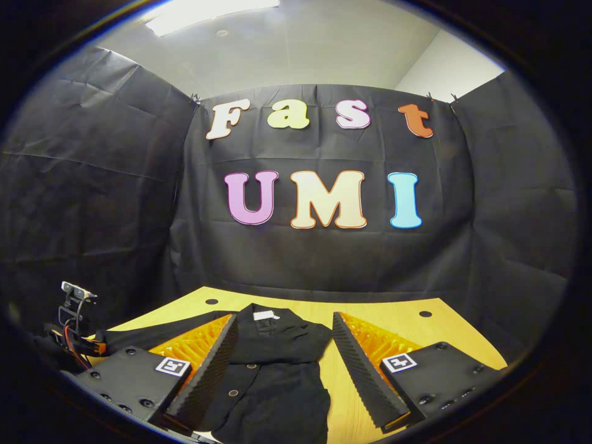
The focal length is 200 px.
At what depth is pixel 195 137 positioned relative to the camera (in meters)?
1.050

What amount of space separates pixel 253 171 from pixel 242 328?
0.841 metres

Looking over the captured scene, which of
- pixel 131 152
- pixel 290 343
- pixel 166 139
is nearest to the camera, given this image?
pixel 290 343

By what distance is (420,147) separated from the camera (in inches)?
34.64

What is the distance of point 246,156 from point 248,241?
51.5cm

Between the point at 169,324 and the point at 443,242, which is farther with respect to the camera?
the point at 443,242

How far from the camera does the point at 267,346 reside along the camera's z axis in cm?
39.6

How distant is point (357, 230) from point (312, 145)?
0.534m

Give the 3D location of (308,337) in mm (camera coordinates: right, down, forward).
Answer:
(39, 334, 444)

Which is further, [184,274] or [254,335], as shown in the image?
[184,274]

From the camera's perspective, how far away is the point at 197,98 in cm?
108.6

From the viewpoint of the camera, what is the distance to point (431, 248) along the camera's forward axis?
844 mm

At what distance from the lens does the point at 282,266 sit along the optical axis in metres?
0.962

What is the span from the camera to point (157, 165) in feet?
2.895

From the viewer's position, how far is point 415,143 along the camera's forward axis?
2.915 feet

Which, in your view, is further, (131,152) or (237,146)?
(237,146)

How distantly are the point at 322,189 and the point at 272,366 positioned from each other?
2.775ft

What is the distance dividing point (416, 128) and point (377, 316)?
43.10 inches

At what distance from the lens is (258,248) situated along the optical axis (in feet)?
3.224

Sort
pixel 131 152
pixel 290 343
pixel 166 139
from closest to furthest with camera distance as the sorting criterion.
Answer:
pixel 290 343, pixel 131 152, pixel 166 139

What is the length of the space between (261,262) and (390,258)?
0.631m

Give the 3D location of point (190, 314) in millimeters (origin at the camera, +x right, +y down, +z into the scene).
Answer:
(-342, 336, 535)

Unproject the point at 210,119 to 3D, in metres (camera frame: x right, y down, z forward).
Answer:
(-0.526, -0.772, 1.077)
